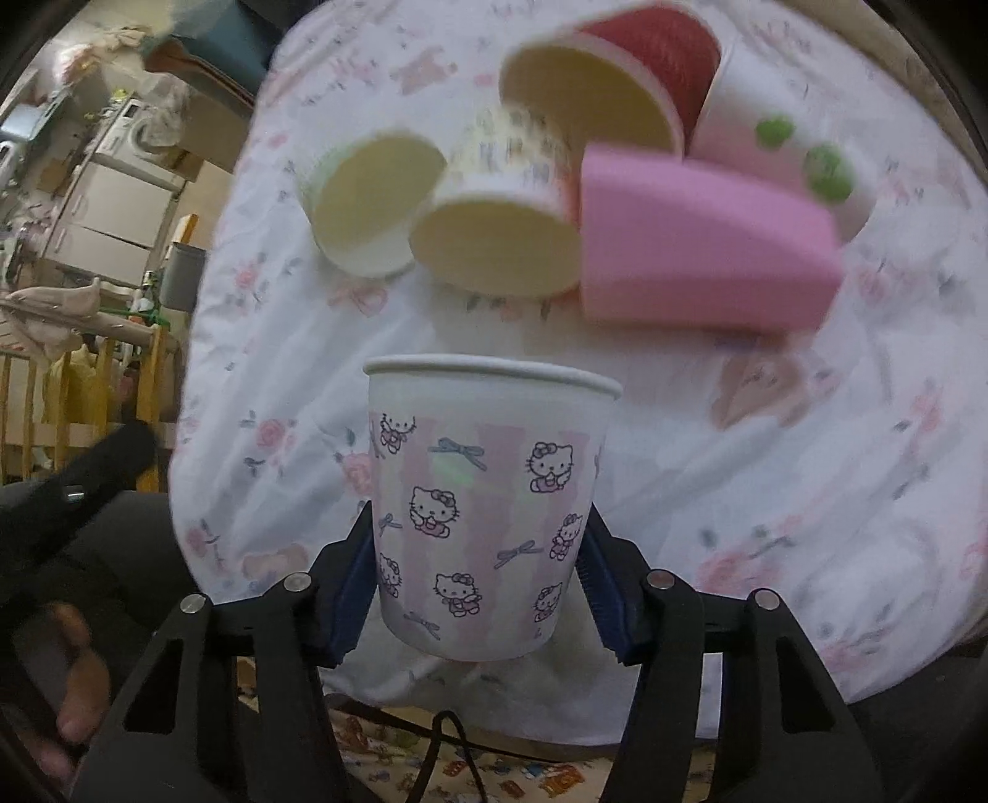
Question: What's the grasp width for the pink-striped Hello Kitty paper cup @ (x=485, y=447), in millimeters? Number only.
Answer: 53

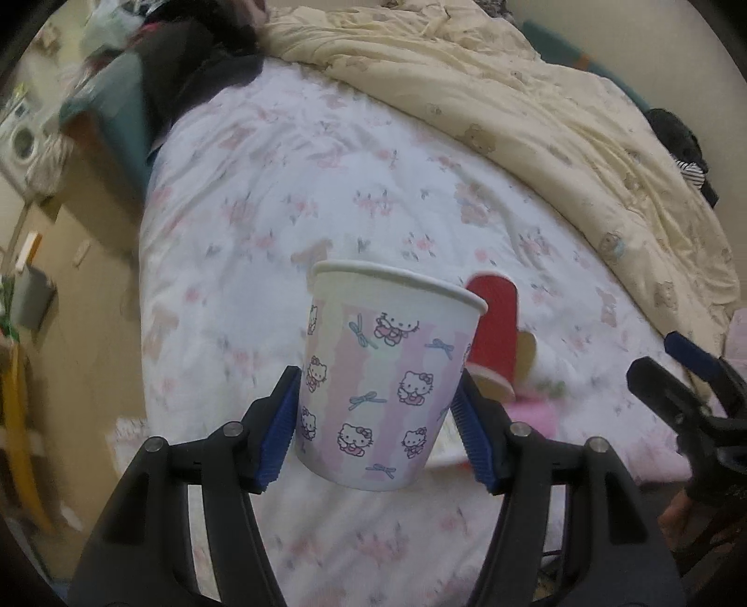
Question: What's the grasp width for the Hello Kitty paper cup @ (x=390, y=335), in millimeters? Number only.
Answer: 50

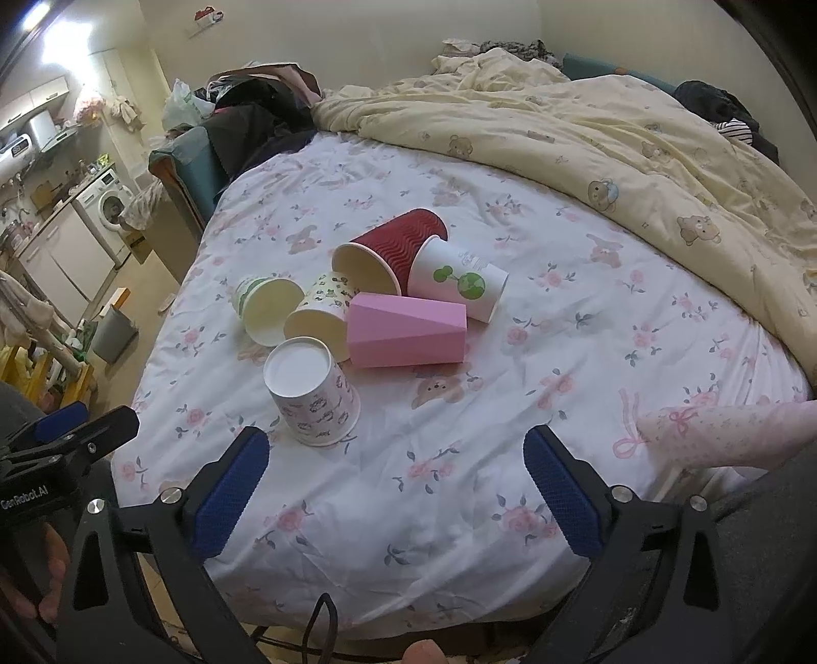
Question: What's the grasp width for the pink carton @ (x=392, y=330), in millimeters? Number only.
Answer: 56

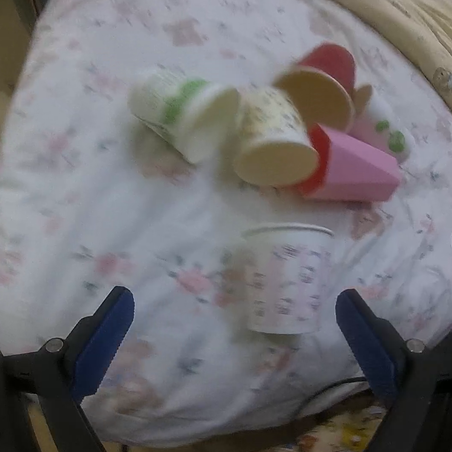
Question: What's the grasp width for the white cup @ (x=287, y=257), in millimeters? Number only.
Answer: 56

